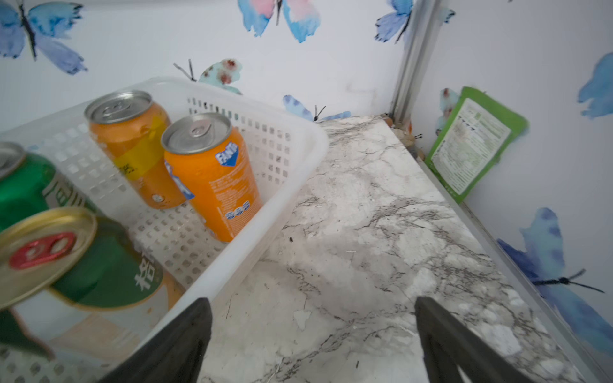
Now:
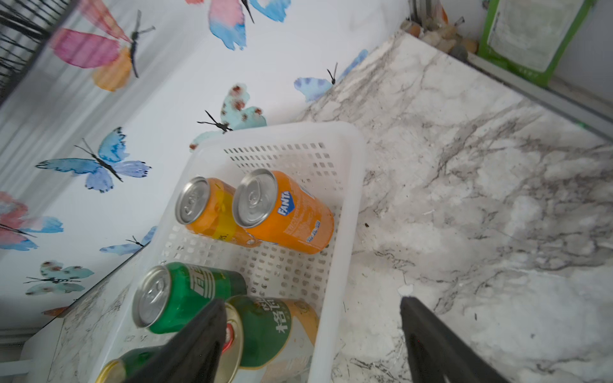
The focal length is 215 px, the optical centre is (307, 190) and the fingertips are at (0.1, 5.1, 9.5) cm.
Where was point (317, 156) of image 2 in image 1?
[277, 147]
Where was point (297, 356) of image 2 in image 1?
[139, 334]
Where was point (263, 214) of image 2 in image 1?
[198, 147]
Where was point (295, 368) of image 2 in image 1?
[126, 351]
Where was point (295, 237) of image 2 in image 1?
[216, 201]
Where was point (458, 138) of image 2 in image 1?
[393, 204]
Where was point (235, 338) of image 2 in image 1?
[68, 254]
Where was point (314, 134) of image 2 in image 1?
[285, 124]
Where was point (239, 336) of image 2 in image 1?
[75, 255]
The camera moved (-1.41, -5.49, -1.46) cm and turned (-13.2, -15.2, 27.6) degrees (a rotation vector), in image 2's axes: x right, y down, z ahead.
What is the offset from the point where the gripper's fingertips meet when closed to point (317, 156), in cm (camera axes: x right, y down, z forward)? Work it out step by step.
Same point in image 1: (277, 147)
Lens distortion: small
With the camera's turn undone = (277, 147) rotated by (13.2, 15.2, -27.6) degrees = (303, 101)
Parallax in y = 101 - 156 = -55 px
Pixels from centre = 101 - 190 = -89 px
Depth = (focal length * move down - pixels from centre * move ahead) / parallax = (215 * (-5.49) - (-89) * (-1.46)) / (-55) = (-1180.35 - 129.94) / (-55) = -1310.29 / (-55) = 23.8 cm
Right of the camera ~ 1.0 cm
Down from the camera ~ -3.5 cm
Offset = (right, down, depth) - fingertips = (1.0, -3.5, 23.8) - (0.1, 5.1, 9.5) = (0.9, -8.6, 14.3) cm
Would closing now pinch that exact spot? no
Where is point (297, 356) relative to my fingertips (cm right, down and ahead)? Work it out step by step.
Same point in image 1: (139, 334)
Lens distortion: small, but non-square pixels can throw off triangulation
Estimated depth ~ 18.9 cm
Right of the camera ~ -0.9 cm
Down from the camera ~ 13.7 cm
Offset = (right, down, depth) - fingertips = (-0.9, 13.7, 18.9) - (0.1, 5.1, 9.5) = (-1.0, 8.6, 9.4) cm
Would closing now pinch that exact spot? no
